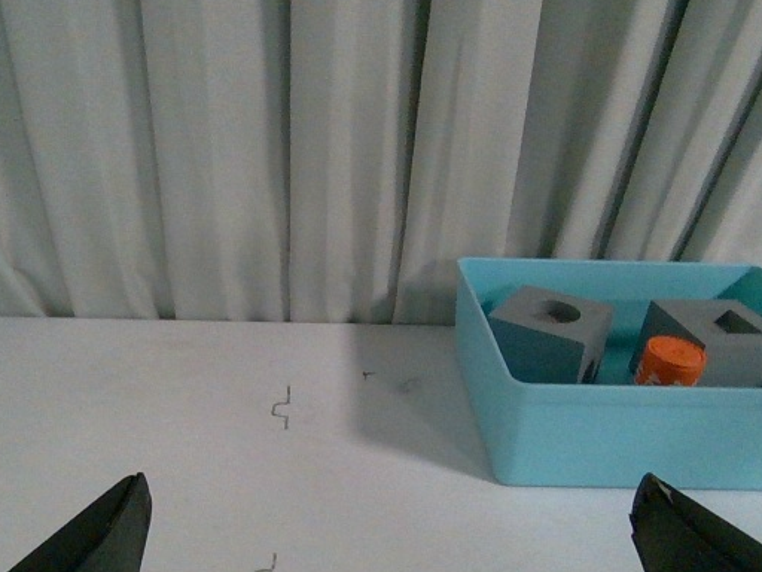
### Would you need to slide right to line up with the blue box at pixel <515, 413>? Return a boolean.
True

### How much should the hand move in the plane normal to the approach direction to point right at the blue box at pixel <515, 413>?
Right 13 centimeters; down 18 centimeters.

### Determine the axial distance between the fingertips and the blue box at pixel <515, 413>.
About 28 centimeters.

